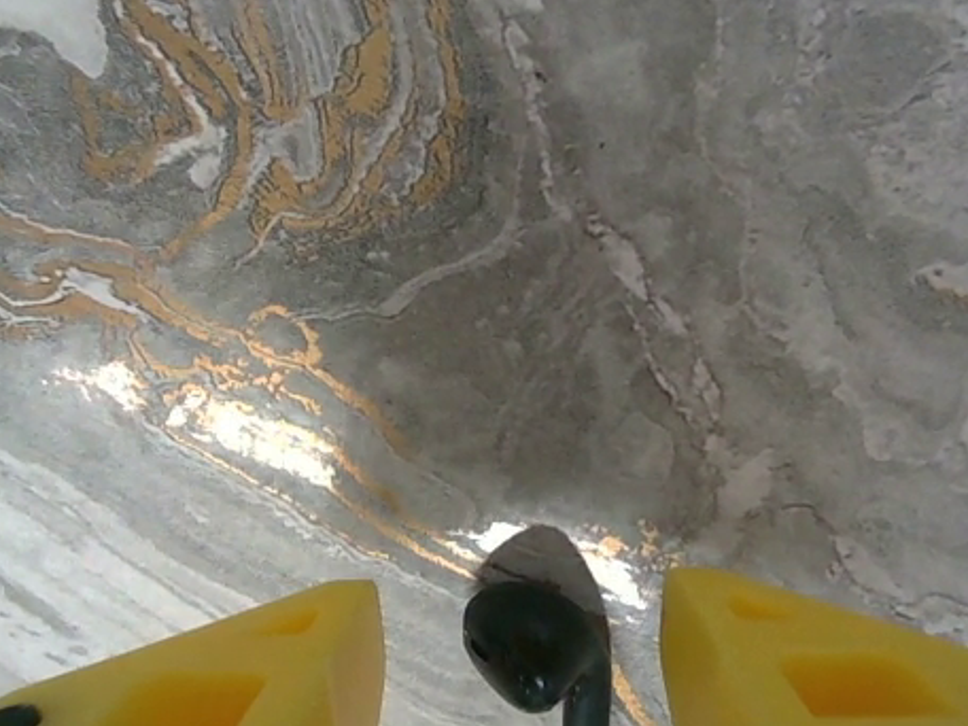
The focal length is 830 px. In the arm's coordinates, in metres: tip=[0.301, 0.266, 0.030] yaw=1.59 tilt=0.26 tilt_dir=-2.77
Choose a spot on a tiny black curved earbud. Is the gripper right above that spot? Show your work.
Tiny black curved earbud: at (536, 646)
Where the gripper would land: (532, 547)
Offset right in the picture ≈ 0.001 m
Offset up in the picture ≈ -0.009 m
Picture right, in the arm's axes = (cos(yaw), sin(yaw)) = (cos(1.59), sin(1.59)) = (-0.019, 1.000)
Picture up, in the arm's axes = (-sin(yaw), cos(yaw)) = (-1.000, -0.019)
Move = offset right * picture right + offset up * picture up = 0.001 * (-0.019, 1.000) + (-0.009) * (-1.000, -0.019) = (0.009, 0.001) m
Goal = tip + move = (0.301, 0.266) + (0.009, 0.001) = (0.310, 0.267) m
Length of the move = sqrt(0.009^2 + 0.001^2) = 0.009 m
Lined up (within 0.02 m)? 0.009 < 0.02, so yes
